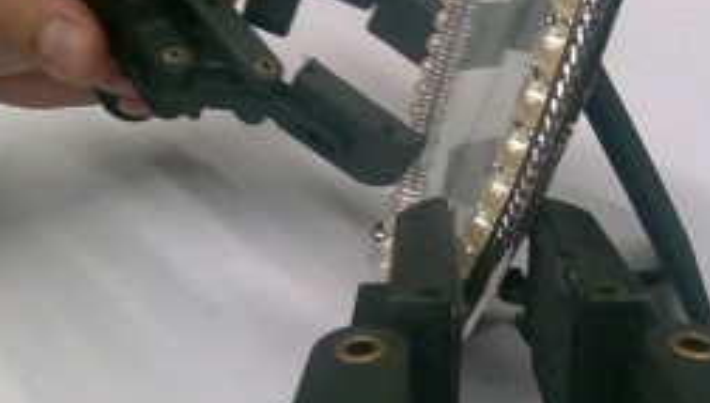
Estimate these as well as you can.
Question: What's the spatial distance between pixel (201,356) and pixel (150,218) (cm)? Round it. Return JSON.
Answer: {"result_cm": 7}

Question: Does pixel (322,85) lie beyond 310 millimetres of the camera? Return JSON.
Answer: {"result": false}

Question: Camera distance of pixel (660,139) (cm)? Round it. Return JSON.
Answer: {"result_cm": 25}

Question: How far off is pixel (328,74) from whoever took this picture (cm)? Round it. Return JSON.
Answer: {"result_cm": 19}

